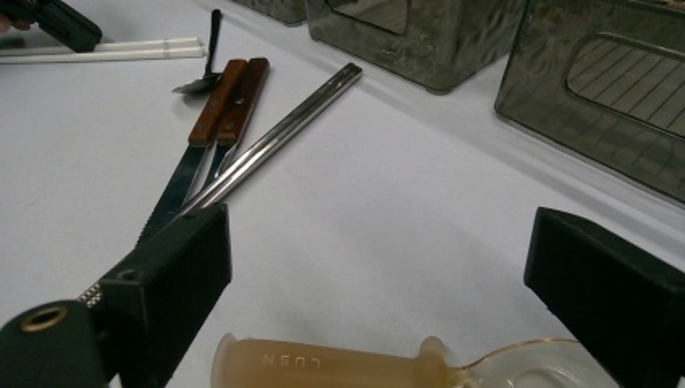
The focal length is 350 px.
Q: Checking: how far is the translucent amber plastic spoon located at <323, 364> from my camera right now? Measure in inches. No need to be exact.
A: About 5 in
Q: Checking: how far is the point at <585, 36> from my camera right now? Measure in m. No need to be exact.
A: About 0.16 m
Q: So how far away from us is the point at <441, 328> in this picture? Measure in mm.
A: About 136 mm
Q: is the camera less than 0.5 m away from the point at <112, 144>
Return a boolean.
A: True
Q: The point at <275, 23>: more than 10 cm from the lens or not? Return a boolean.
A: True
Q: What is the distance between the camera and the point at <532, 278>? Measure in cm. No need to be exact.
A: About 9 cm
